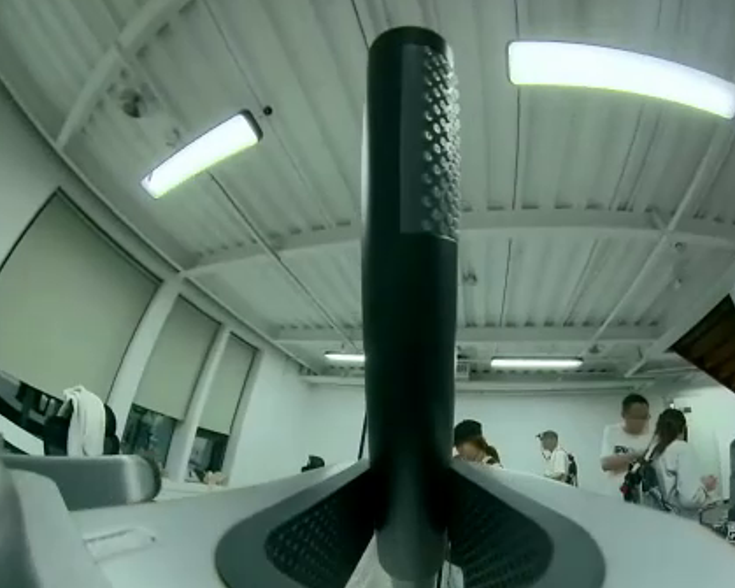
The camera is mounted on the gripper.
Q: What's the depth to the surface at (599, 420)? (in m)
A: roughly 2.77 meters
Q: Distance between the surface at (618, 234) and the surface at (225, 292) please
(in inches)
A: roughly 161 inches
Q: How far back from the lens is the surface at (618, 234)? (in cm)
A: roughly 129 centimeters
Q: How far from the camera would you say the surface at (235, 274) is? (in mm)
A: roughly 3099 millimeters
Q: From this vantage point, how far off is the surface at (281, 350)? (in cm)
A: roughly 446 centimeters
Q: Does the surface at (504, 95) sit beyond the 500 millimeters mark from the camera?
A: yes
